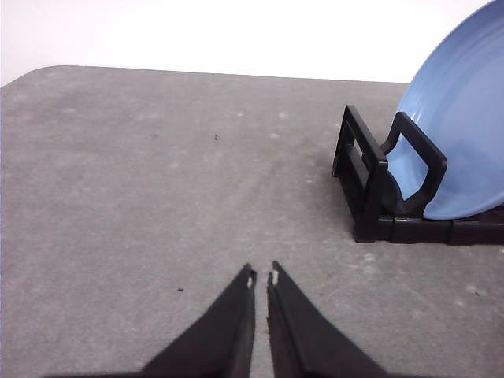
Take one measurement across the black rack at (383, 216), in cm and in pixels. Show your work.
Actual size ~ 9.9 cm
Edge pixels: (417, 242), (420, 129)
Apparent size = sqrt((420 - 417)**2 + (242 - 129)**2) = 113 px
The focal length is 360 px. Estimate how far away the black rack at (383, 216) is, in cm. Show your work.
Distance from the camera = focal length * actual size / apparent size = 360 * 9.9 / 113 = 31.5 cm
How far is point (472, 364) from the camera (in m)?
0.22
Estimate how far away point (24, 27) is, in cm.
65.4
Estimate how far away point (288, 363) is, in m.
0.08
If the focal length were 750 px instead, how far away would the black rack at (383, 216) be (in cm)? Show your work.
Distance from the camera = focal length * actual size / apparent size = 750 * 9.9 / 113 = 65.7 cm
